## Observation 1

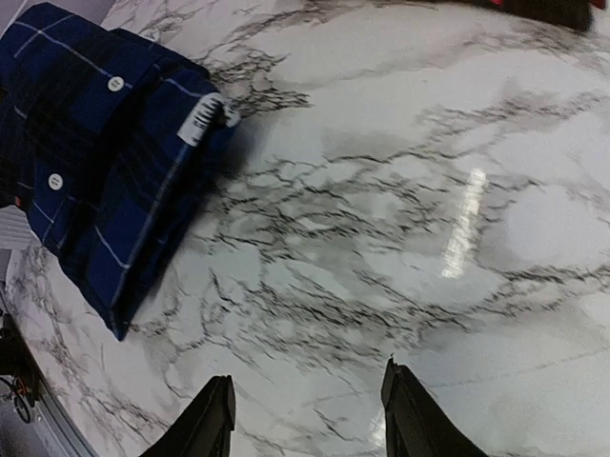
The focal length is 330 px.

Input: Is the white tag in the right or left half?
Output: left
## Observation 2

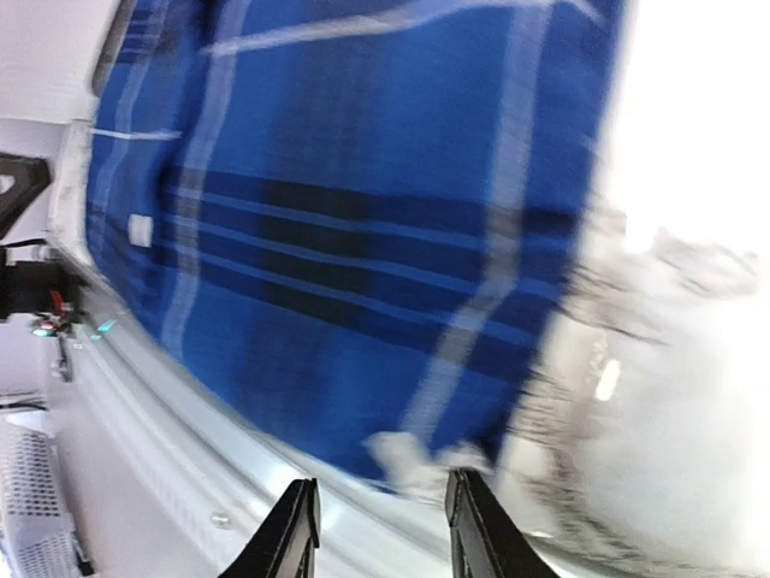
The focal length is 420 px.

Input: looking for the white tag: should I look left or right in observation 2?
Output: left
